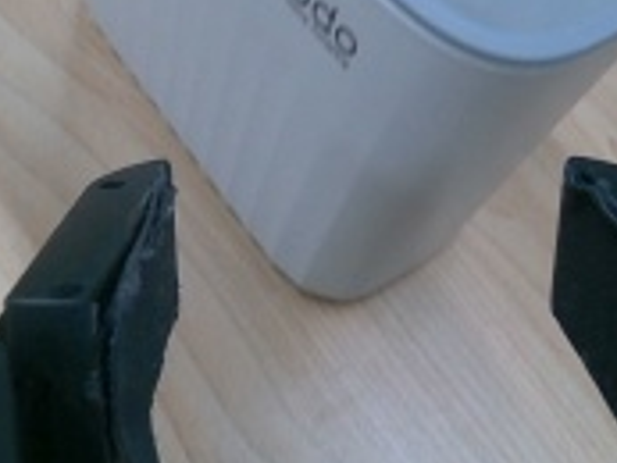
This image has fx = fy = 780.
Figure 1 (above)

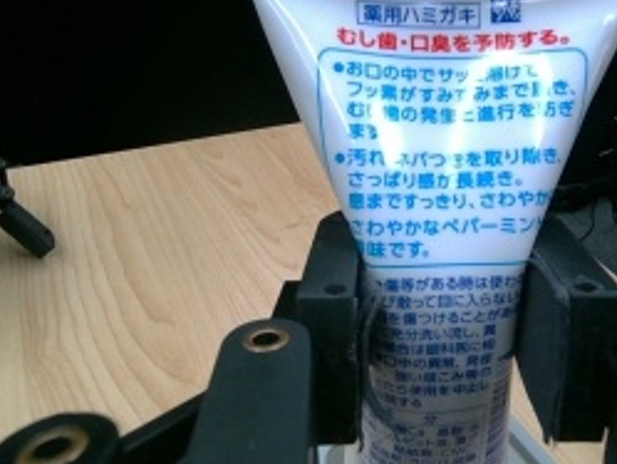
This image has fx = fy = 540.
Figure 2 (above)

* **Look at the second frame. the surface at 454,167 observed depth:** 7.7 cm
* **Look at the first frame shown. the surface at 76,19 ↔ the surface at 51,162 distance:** 5.6 cm
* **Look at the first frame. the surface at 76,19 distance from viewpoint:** 24.8 cm
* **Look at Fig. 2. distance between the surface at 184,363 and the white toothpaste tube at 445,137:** 30.7 cm
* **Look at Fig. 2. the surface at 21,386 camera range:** 33.9 cm
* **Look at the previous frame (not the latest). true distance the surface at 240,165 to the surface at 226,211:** 2.7 cm
